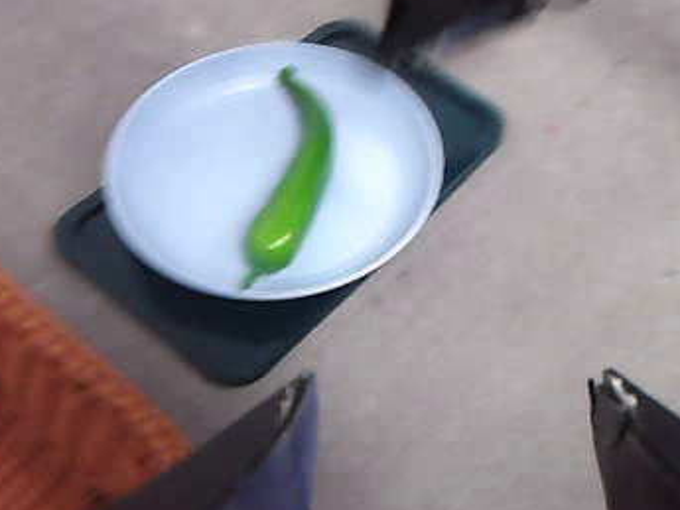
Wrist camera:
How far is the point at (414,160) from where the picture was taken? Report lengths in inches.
22.8 in.
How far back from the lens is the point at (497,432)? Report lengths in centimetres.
48.5 cm.
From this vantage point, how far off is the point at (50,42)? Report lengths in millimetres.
661 mm.
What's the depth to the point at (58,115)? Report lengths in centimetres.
62.3 cm.
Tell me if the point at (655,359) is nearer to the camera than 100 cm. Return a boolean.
True
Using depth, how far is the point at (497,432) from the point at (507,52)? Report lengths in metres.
0.297 m.
